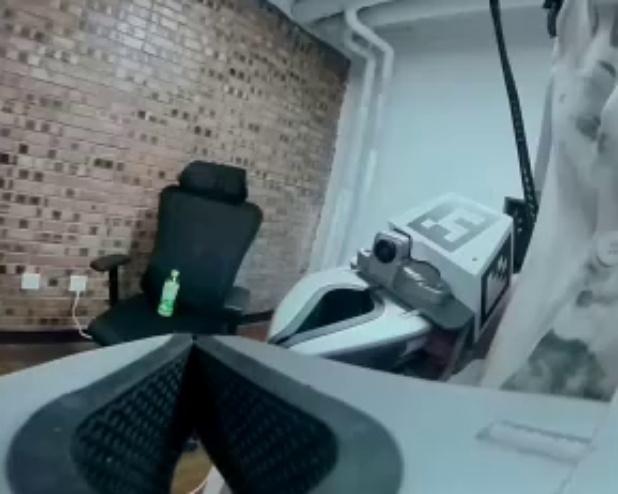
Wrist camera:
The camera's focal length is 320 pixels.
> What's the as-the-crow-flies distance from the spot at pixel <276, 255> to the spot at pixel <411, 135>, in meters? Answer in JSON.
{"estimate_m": 1.30}
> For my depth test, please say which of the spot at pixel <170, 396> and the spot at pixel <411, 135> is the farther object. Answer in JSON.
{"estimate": "spot at pixel <411, 135>"}
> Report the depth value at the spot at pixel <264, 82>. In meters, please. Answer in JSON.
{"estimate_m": 1.95}
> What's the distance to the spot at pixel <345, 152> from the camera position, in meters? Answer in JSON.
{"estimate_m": 2.70}
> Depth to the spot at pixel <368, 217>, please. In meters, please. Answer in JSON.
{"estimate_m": 2.43}
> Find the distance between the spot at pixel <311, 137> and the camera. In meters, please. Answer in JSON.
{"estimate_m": 2.47}
